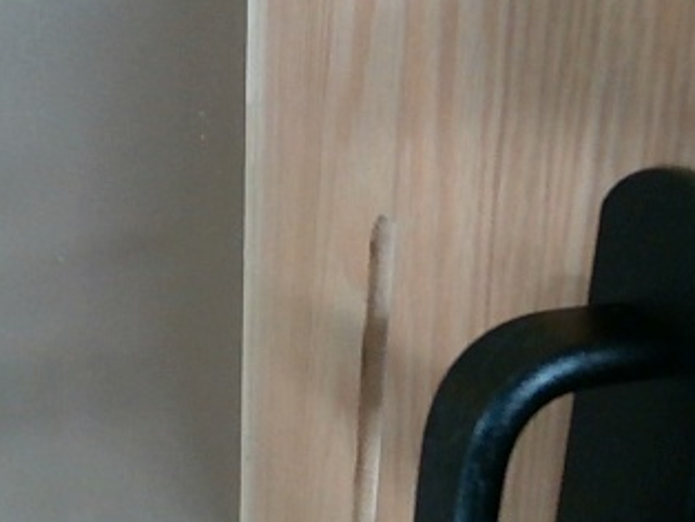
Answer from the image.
Tell me the distance between pixel (596, 485) and pixel (140, 153). Report lengths in centimeters. Return JSON.
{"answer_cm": 25.2}
What's the z-distance of pixel (596, 485) from the camera? Report lengths in centimeters. Return JSON.
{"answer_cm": 14.9}
How far from the camera would you say pixel (260, 304) is? Report lengths in centimeters. Return JSON.
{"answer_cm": 36.8}
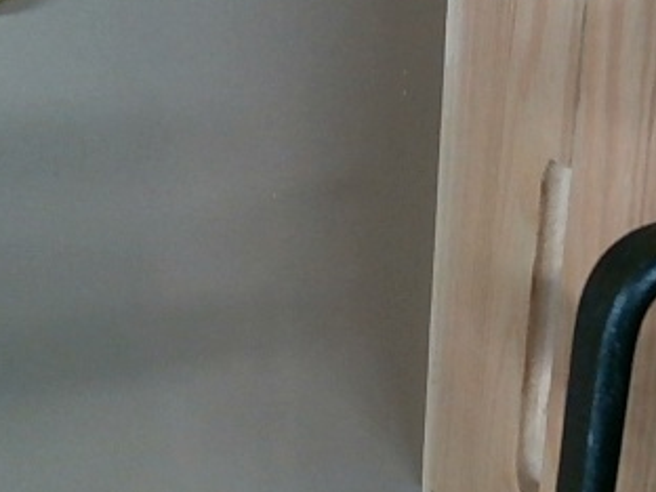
Tell me the distance between pixel (419, 209) and pixel (112, 318). Report lengths in centimeters. Return JSON.
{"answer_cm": 15.6}
What's the z-distance of the black bar handle located at (604, 436) from the camera? Report lengths in centimeters. Return JSON.
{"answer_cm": 15.0}
How far from the camera would you say pixel (644, 55) is? Report lengths in centimeters. Return JSON.
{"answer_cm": 18.5}
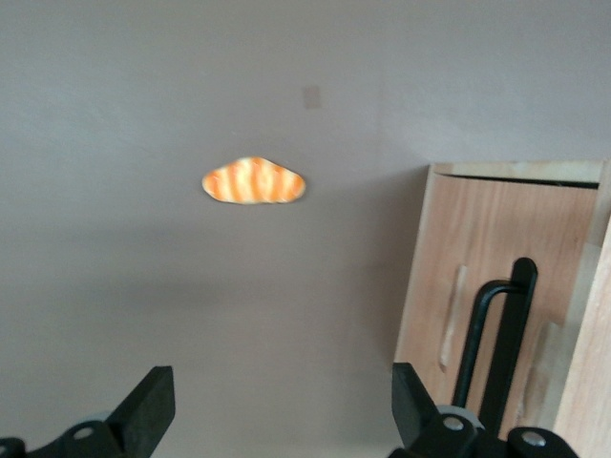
Tell me the distance between the drawer handle located at (501, 335) and pixel (291, 327). Report lengths in centimeters. Return JSON.
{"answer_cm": 32.5}
What's the z-distance of the drawer handle located at (501, 335) from the camera? Report lengths in centimeters. Return JSON.
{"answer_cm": 30.4}
How far from the camera would you say pixel (586, 266) is? Report lengths in centimeters. Return JSON.
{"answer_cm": 22.3}
